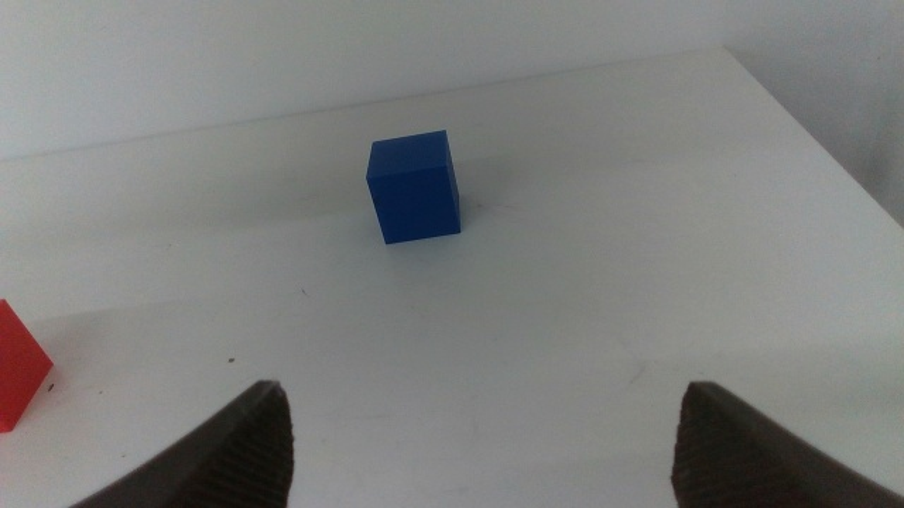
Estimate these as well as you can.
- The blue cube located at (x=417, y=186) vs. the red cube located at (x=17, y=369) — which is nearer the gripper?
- Checking the blue cube located at (x=417, y=186) against the red cube located at (x=17, y=369), the one nearer my gripper is the blue cube.
